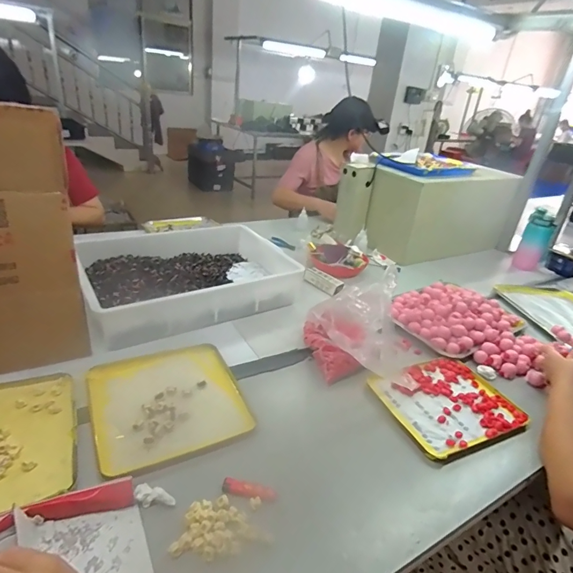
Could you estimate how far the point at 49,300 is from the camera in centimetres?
68.9

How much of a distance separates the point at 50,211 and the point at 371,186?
0.985 meters

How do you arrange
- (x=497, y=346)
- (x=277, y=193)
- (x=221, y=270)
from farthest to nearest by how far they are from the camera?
(x=277, y=193), (x=221, y=270), (x=497, y=346)

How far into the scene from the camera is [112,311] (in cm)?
73.2

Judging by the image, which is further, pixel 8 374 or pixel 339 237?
pixel 339 237

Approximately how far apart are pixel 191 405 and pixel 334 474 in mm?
258

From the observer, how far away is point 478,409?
724mm

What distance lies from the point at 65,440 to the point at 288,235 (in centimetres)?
105.4

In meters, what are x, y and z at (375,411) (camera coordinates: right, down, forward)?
(0.163, 0.228, 0.706)

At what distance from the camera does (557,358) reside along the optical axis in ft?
2.478

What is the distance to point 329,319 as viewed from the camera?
0.771m

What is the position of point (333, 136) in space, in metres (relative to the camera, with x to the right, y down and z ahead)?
(0.212, -0.669, 1.728)

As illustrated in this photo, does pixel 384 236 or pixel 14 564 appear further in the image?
pixel 384 236

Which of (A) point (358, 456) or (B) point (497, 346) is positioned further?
(B) point (497, 346)

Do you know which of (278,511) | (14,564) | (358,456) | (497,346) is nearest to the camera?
(14,564)

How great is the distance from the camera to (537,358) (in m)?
0.854

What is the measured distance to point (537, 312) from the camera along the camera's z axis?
3.614 ft

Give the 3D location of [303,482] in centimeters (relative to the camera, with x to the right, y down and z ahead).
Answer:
(2.7, 30.2, 59.9)

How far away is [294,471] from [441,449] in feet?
0.806

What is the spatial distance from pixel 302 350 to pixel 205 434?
29.6 cm

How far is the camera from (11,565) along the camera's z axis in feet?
1.081

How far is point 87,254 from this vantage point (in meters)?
0.931

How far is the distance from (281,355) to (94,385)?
35.3 centimetres
